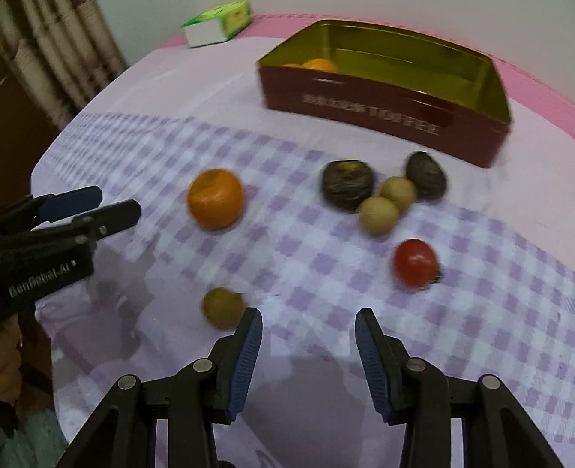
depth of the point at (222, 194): 16.7 centimetres.
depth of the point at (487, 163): 17.4 centimetres.
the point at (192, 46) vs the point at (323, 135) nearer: The point at (323, 135).
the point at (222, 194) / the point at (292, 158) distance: 7.2 centimetres.
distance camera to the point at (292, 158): 20.9 centimetres.
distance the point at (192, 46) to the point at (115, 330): 53.1 centimetres.
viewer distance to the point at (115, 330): 16.3 centimetres.
